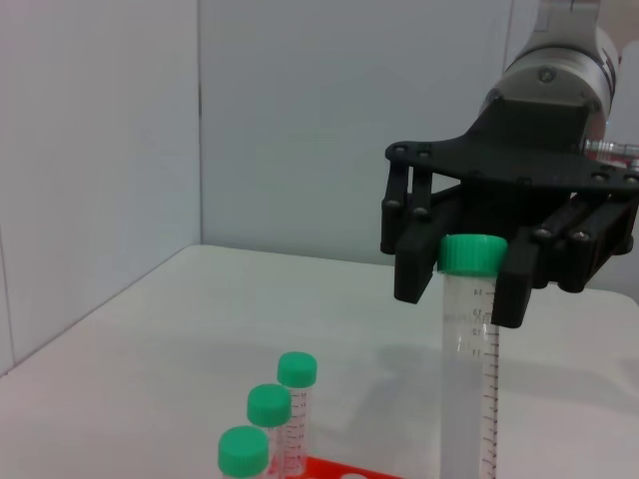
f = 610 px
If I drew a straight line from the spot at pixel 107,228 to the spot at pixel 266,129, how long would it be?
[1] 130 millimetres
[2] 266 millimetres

[2] 266 millimetres

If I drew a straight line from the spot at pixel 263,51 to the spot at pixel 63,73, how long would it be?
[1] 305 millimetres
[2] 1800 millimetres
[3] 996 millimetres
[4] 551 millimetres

[1] 305 millimetres

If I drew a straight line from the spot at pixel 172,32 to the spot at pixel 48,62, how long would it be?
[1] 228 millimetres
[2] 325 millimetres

[1] 228 millimetres

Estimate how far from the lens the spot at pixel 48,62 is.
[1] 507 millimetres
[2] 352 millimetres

[1] 507 millimetres

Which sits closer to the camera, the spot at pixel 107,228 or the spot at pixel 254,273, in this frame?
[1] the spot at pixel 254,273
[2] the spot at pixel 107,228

[2] the spot at pixel 107,228

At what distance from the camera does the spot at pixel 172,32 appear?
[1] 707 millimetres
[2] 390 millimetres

[1] 707 millimetres

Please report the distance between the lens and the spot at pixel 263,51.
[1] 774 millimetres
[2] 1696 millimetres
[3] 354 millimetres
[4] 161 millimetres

[1] 774 millimetres

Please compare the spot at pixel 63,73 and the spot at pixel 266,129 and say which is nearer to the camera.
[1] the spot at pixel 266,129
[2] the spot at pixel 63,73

[2] the spot at pixel 63,73

